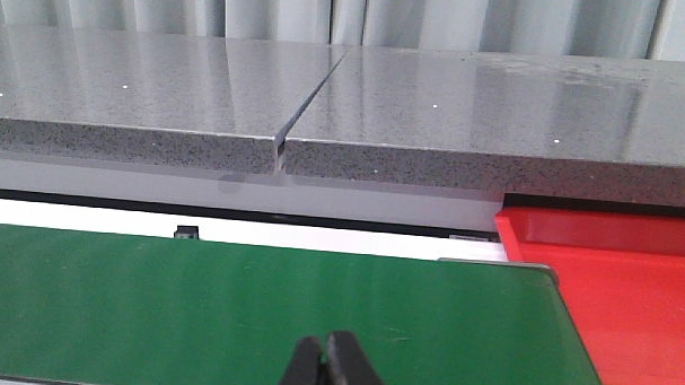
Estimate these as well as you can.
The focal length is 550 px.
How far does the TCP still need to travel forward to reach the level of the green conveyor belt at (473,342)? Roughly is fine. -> 16 cm
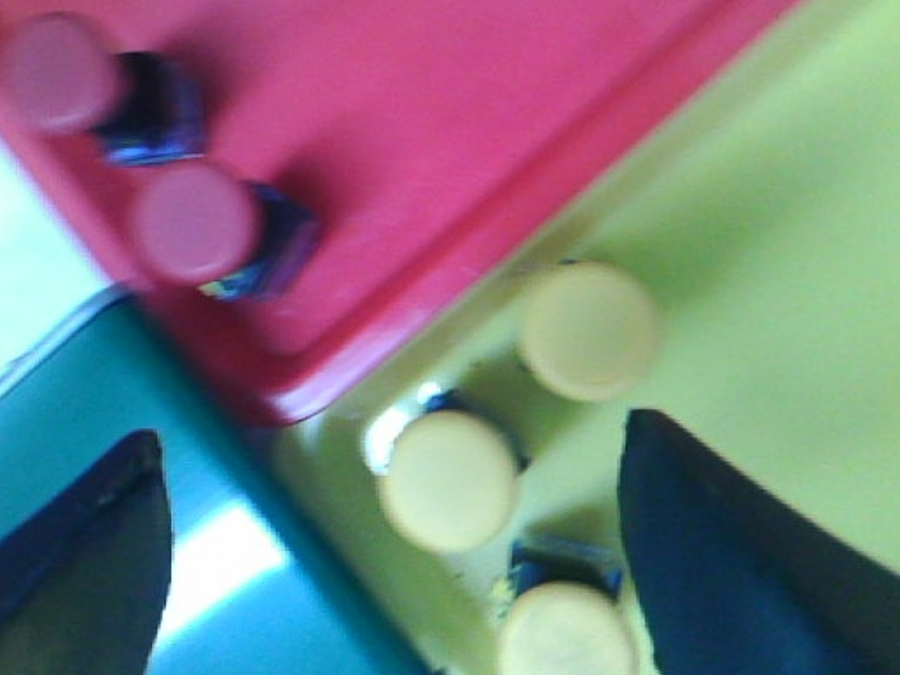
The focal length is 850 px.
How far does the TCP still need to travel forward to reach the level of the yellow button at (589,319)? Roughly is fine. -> 12 cm
